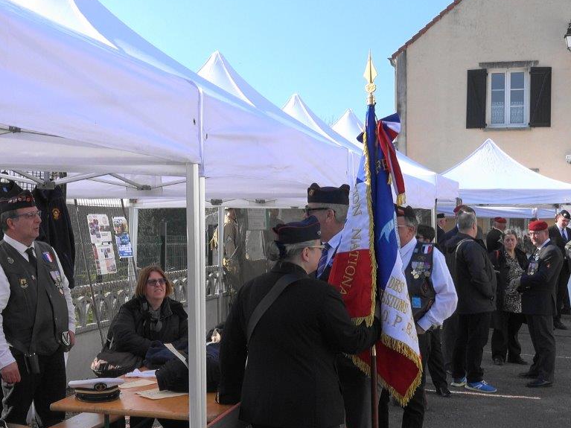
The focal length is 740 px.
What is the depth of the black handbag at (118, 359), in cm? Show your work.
Edge pixels: (102, 348), (138, 367)
Physical size ≈ 27.5 cm
Size in pixels = √((138 - 102)² + (367 - 348)²) = 41 px
Distance = focal length × physical size / size in pixels = 740 × 27.5 / 41 = 496.3 cm
